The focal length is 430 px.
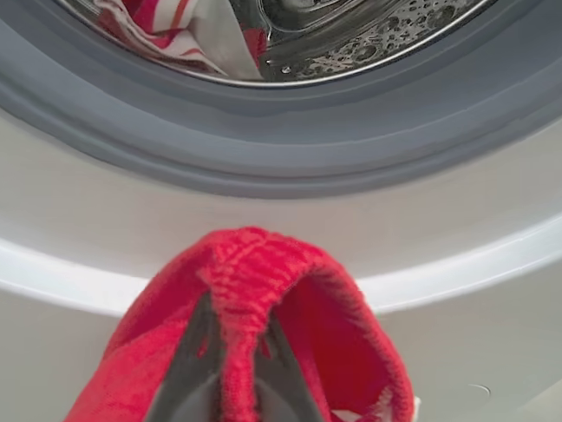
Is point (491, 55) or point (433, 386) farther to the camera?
point (433, 386)

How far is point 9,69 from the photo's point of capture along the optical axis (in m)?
0.14

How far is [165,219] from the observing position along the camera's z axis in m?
0.19

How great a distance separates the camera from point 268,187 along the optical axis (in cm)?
17.9

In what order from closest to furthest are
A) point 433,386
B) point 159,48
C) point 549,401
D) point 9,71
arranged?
1. point 9,71
2. point 159,48
3. point 433,386
4. point 549,401

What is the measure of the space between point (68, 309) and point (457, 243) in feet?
0.65

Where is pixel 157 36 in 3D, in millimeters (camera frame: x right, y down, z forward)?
(-58, -82, 197)

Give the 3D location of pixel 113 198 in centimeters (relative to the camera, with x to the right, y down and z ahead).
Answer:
(-7.0, -0.5, 17.3)

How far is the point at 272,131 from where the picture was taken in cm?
18.6

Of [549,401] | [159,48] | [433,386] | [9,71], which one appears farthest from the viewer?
[549,401]

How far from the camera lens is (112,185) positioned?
0.17 metres

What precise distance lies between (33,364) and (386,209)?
21.1 centimetres

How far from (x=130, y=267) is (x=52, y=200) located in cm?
5.2

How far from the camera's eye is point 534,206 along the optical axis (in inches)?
8.50

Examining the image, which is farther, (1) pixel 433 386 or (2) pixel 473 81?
(1) pixel 433 386

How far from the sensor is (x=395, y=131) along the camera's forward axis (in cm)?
17.4

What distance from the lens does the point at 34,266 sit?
187 mm

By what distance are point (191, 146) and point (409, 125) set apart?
8.7 centimetres

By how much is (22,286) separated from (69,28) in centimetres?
11.6

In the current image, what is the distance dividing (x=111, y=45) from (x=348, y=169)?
0.12m

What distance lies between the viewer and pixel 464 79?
18.0 cm

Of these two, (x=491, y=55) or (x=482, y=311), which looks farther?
(x=482, y=311)

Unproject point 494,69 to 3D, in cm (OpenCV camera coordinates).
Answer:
(8.3, -5.5, 17.4)
